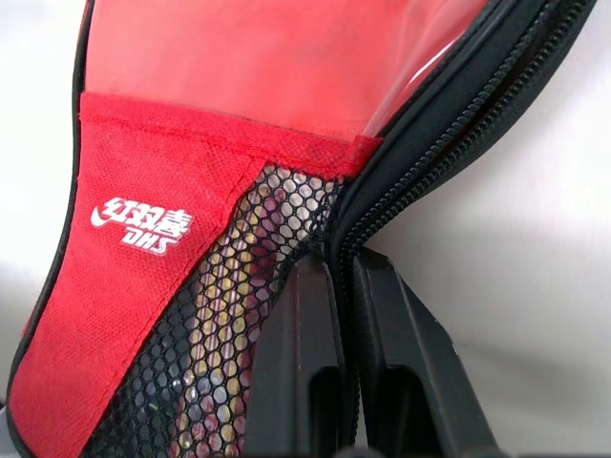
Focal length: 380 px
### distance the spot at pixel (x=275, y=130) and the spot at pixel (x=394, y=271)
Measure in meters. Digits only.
0.048

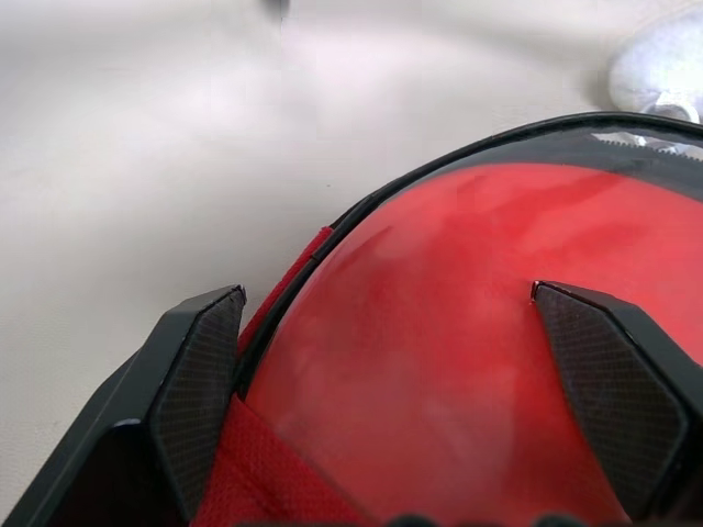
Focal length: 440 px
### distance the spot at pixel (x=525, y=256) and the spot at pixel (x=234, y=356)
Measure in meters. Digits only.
0.076

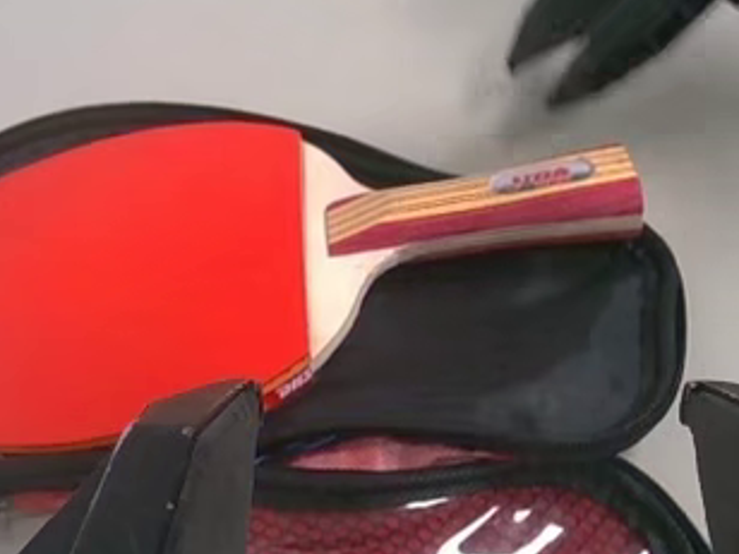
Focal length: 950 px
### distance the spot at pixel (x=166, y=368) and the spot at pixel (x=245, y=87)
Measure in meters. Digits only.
0.157

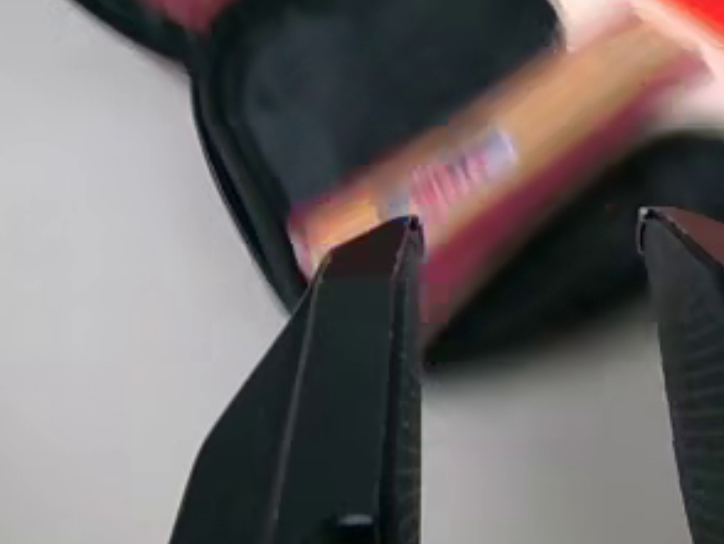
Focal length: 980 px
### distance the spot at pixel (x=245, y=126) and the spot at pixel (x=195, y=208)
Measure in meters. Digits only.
0.024

